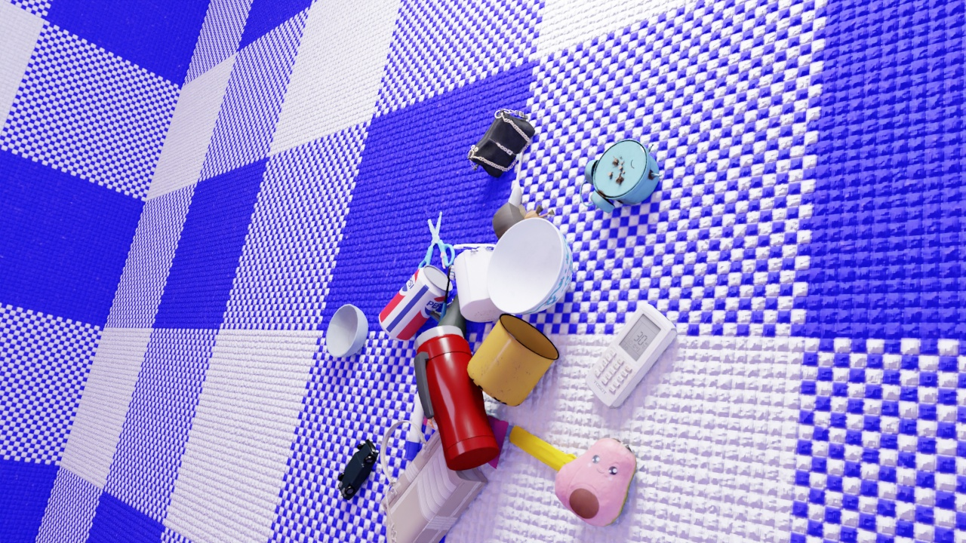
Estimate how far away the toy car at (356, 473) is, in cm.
120.4
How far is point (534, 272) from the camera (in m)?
0.976
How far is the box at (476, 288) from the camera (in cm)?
109.4
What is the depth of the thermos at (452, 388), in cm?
100.4
